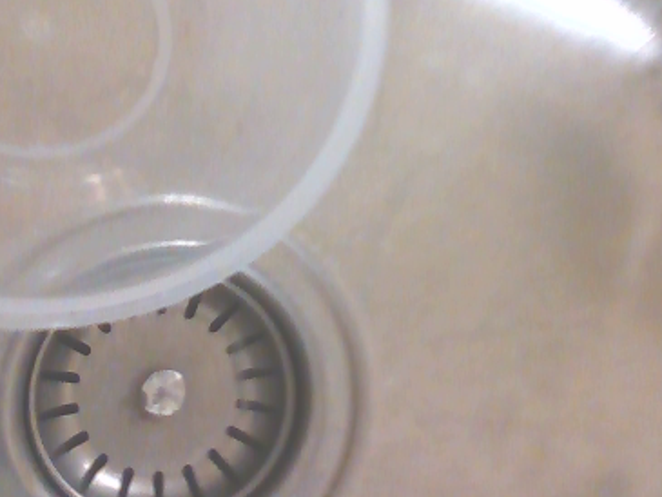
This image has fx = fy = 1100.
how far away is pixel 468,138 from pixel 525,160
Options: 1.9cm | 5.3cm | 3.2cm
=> 1.9cm
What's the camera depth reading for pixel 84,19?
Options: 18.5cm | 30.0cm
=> 30.0cm
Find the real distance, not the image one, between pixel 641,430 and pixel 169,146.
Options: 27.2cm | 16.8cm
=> 16.8cm
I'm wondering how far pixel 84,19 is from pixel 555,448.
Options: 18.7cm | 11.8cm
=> 18.7cm
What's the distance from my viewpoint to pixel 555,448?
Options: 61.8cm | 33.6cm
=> 33.6cm
